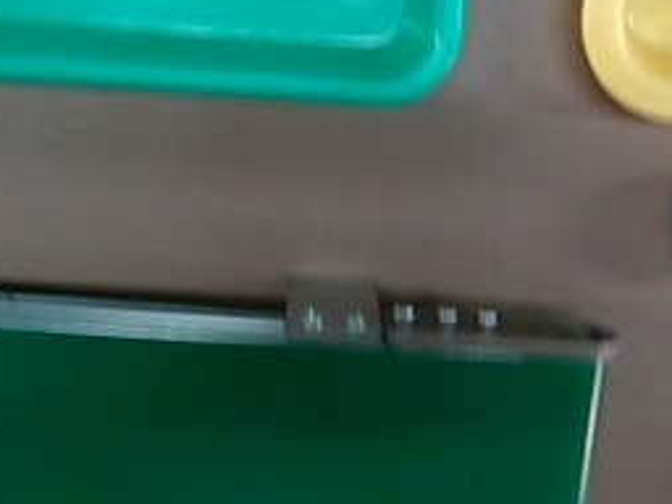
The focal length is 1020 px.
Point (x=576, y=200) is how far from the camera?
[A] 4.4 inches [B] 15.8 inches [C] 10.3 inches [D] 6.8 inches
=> [B]
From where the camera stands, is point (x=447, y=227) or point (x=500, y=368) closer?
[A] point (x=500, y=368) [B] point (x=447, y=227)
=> [A]
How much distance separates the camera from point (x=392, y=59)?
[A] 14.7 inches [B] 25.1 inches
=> [A]
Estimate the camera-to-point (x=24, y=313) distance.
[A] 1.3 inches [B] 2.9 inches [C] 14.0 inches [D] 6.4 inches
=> [C]
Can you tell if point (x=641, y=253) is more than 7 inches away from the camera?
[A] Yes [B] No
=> [A]
